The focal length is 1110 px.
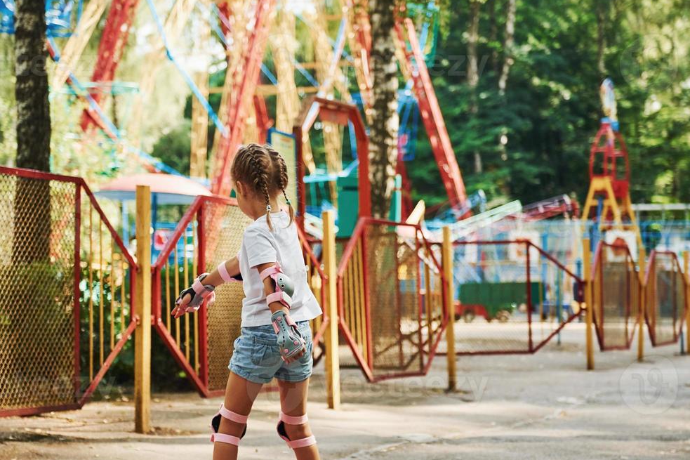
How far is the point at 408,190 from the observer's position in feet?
128

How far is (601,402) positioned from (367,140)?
5643 millimetres

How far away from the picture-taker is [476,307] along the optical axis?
27619 millimetres

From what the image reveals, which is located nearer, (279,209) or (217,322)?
(279,209)

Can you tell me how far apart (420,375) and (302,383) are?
699 centimetres

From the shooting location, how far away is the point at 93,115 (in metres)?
27.5

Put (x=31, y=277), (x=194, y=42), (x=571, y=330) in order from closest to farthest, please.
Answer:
(x=31, y=277)
(x=571, y=330)
(x=194, y=42)

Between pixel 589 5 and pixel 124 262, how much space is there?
45463 mm

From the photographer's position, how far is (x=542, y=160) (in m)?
52.6

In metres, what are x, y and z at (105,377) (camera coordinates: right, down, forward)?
(-2.24, 1.38, 10.32)

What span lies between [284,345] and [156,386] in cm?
643

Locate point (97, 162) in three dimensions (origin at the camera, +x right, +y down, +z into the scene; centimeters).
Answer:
(-566, -154, 2530)

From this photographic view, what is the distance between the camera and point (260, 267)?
14.6 feet

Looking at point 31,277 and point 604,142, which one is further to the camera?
point 604,142

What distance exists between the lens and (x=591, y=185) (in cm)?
3348

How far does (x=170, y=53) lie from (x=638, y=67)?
33.4 m

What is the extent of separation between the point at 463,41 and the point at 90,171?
108ft

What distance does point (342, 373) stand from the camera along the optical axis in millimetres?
13329

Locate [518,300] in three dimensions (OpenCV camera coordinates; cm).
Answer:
(357, 145, 2290)

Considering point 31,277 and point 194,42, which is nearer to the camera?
point 31,277

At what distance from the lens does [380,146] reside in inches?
619

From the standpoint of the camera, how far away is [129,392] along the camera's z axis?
406 inches

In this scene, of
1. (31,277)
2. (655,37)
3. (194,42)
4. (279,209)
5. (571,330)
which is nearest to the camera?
(279,209)
